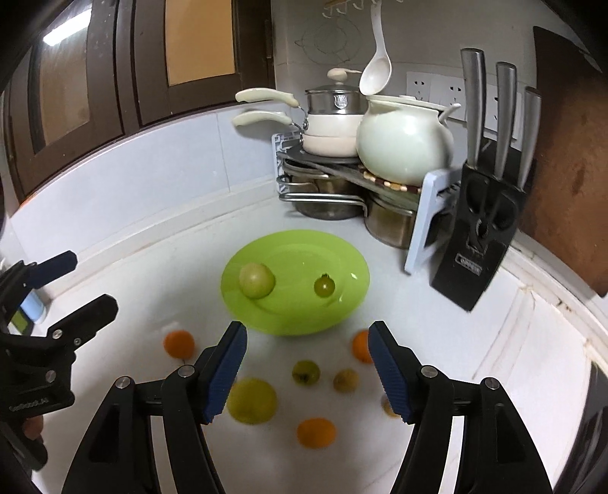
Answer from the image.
Question: Hey, quick one: is the green plate at (296, 256) or the orange at (178, 344) the smaller object in real life?
Answer: The orange

Question: Where the green plate at (296, 256) currently is, that's where the orange at (178, 344) should go; what's the move in the camera's left/right, up/down and forward/back directions? I need it in centimeters.
Answer: Right by 13.5 centimeters; up by 10.7 centimeters; forward by 15.9 centimeters

